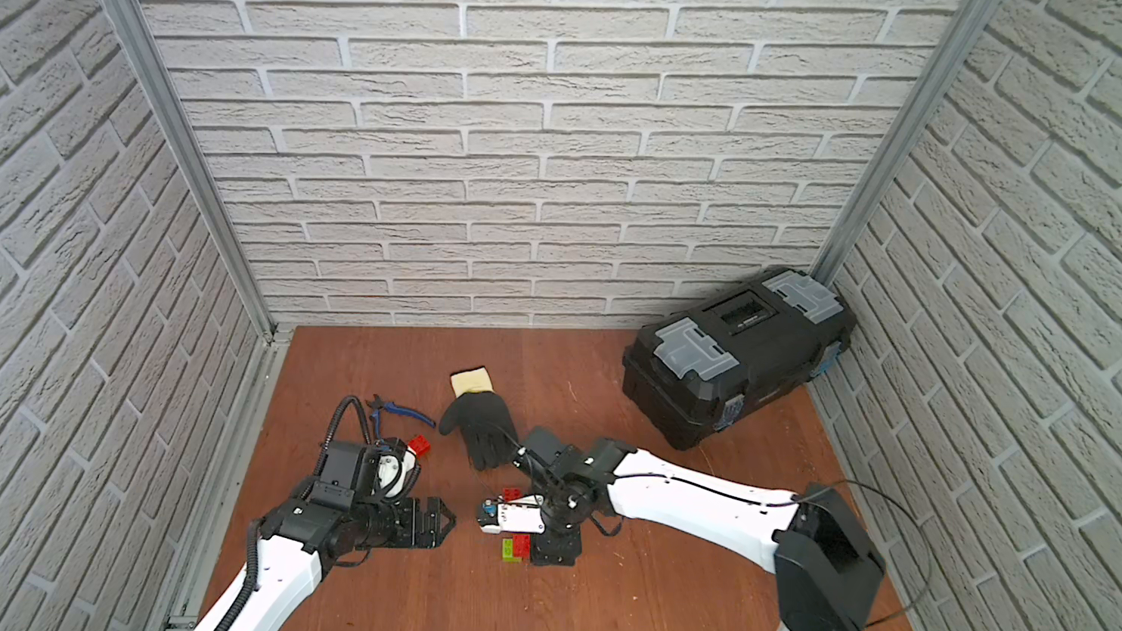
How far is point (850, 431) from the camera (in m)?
1.062
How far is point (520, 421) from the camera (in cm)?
107.9
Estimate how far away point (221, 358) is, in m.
1.089
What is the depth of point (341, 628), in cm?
83.7
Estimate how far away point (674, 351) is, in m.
0.954
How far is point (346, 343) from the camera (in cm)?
121.0
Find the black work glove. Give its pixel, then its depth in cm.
(480, 415), 107.9 cm
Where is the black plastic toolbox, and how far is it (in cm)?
(696, 370), 92.5 cm
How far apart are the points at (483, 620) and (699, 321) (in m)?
0.637
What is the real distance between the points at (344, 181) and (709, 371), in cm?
73.3
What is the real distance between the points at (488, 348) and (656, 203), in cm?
44.9
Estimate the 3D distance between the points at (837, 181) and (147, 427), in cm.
125.5
